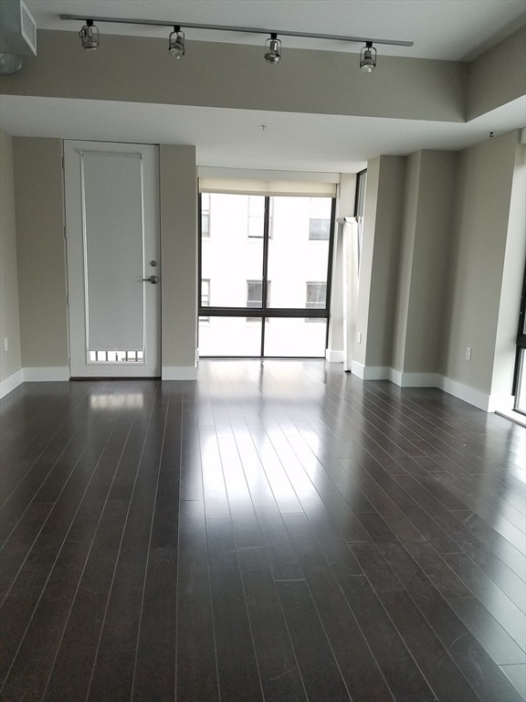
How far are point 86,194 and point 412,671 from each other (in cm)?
482

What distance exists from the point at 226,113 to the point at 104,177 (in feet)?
5.67

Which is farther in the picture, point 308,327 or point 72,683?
point 308,327

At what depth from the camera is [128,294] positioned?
17.2ft

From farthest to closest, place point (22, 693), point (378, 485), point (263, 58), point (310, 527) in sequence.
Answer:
1. point (263, 58)
2. point (378, 485)
3. point (310, 527)
4. point (22, 693)

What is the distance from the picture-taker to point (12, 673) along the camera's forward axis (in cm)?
153

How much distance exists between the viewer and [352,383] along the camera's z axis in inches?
219

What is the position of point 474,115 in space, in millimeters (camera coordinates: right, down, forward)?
(1622, -1804, 3859)

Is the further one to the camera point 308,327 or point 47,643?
point 308,327

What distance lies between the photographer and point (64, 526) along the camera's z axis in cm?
237

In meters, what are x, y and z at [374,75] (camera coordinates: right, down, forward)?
(0.85, -2.10, 3.84)

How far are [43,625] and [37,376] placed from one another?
3829mm

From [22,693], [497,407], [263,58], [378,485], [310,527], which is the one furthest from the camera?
[497,407]

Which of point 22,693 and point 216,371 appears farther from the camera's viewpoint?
point 216,371

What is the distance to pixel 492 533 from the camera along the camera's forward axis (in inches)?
96.0

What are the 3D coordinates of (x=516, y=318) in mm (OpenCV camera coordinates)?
(2210, -283, 4387)

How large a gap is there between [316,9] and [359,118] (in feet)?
2.93

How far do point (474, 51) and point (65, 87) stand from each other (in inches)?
119

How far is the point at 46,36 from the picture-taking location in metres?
3.55

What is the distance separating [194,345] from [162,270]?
857 mm

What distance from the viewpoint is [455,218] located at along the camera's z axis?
5.08 meters

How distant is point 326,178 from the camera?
6.40m

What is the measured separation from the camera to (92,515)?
8.14ft
